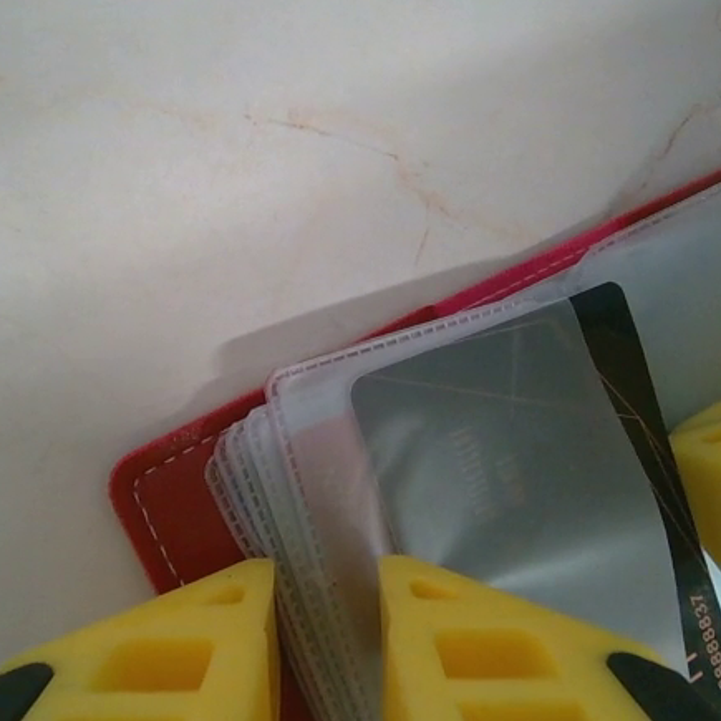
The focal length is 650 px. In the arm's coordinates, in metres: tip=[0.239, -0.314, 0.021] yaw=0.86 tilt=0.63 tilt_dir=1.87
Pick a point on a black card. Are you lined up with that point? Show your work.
Black card: pixel (534, 466)
Spot straight below the gripper: (328, 591)
Gap right in the picture ≈ 0.030 m
Gap up in the picture ≈ 0.017 m
Picture right, in the arm's axes = (cos(yaw), sin(yaw)) = (cos(0.86), sin(0.86)) = (0.652, 0.758)
Picture up, in the arm's axes = (-sin(yaw), cos(yaw)) = (-0.758, 0.652)
Move = gap right × picture right + gap up × picture up = 0.030 × (0.652, 0.758) + 0.017 × (-0.758, 0.652) = (0.007, 0.034) m
Target = tip + move = (0.239, -0.314) + (0.007, 0.034) = (0.246, -0.280) m
Distance to move = √(0.007² + 0.034²) = 0.035 m
Lined up (within 0.02 m)? 0.035 ≥ 0.02, so no
